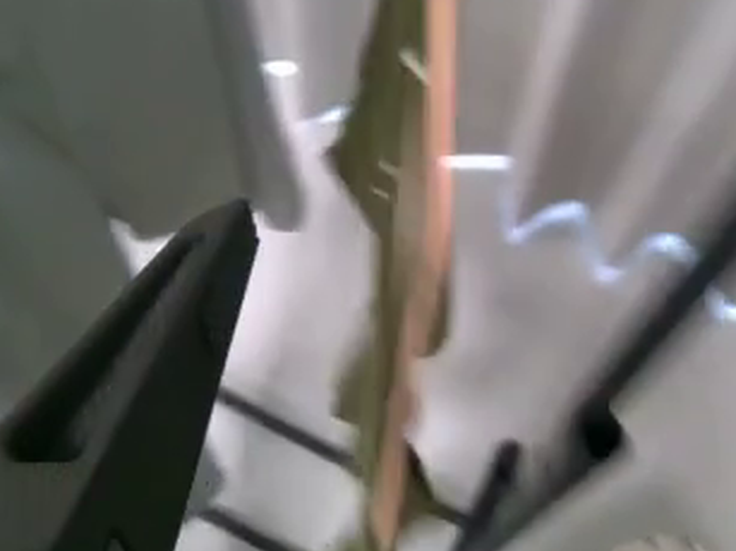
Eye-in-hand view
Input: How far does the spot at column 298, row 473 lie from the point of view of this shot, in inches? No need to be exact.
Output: 45 inches
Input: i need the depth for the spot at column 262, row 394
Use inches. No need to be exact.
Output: 47 inches
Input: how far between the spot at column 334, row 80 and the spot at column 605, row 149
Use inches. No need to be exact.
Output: 19 inches
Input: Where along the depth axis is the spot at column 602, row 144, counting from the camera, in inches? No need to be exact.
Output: 42 inches
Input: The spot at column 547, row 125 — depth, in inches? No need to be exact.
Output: 42 inches
